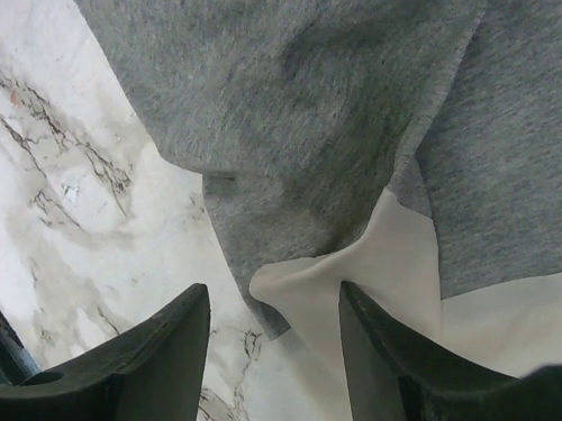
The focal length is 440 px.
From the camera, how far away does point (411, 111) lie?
127mm

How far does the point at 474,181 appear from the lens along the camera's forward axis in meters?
0.14

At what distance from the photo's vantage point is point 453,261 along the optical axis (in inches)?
5.86

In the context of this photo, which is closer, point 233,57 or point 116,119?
point 233,57

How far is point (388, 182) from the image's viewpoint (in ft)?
0.45

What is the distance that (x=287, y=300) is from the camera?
157 millimetres

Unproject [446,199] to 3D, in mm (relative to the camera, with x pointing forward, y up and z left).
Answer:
(147, 4, -56)

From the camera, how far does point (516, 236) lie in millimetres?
140

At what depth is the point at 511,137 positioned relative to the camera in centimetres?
13.8

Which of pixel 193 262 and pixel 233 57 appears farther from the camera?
pixel 193 262

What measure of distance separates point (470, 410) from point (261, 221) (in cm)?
11.5

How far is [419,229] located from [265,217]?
5.2 centimetres

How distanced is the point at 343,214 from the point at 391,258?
0.071ft

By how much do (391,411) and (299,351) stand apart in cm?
11.3

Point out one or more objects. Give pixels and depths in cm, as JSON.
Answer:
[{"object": "white waistband", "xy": [378, 255], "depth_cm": 14.3}]

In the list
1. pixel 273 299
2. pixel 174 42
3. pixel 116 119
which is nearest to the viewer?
pixel 174 42

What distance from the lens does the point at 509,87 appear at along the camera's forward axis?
134mm

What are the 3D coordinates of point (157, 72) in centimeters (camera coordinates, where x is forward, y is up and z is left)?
(14.4, 4.4, 3.9)
